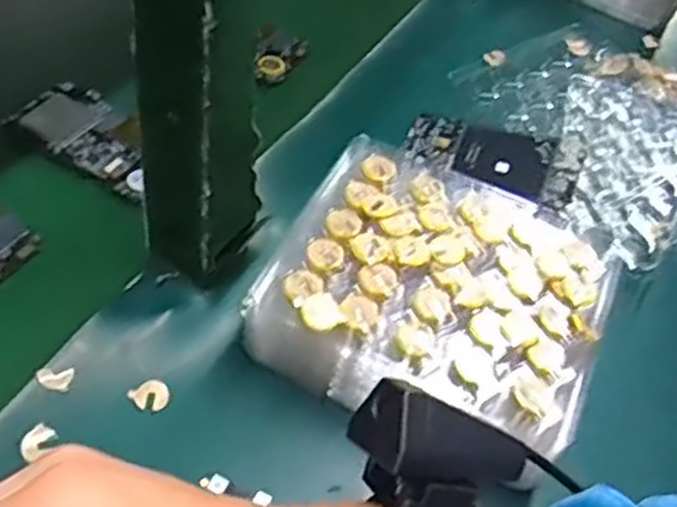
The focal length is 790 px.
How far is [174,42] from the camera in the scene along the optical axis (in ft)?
1.117

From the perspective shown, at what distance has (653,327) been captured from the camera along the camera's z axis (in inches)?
20.45

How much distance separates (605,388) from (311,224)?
218mm

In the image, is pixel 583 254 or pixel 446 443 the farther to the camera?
pixel 583 254

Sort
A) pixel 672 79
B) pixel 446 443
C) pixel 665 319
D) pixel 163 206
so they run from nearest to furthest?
pixel 446 443 < pixel 163 206 < pixel 665 319 < pixel 672 79

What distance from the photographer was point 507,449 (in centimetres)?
31.7

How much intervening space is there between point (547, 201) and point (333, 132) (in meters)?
0.161

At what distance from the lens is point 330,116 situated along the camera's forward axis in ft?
1.916

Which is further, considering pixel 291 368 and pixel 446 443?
pixel 291 368

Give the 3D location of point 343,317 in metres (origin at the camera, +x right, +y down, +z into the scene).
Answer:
(0.003, 0.032, 0.401)

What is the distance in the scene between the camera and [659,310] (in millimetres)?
522

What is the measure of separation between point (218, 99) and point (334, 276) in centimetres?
11.4

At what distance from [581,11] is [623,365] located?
1.254 ft

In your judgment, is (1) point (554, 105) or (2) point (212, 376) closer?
(2) point (212, 376)

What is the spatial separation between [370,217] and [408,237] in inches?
0.97

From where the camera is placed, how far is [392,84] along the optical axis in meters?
0.621

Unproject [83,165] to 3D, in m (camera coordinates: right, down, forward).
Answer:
(-0.173, -0.060, 0.538)

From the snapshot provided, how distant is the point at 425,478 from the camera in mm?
297

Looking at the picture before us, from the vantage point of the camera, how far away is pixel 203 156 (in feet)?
1.261

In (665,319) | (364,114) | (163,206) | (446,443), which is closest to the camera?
(446,443)

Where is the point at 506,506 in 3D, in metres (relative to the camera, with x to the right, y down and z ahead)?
(0.089, 0.133, 0.424)

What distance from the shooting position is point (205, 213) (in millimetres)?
412

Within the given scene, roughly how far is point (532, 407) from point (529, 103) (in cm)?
29.9
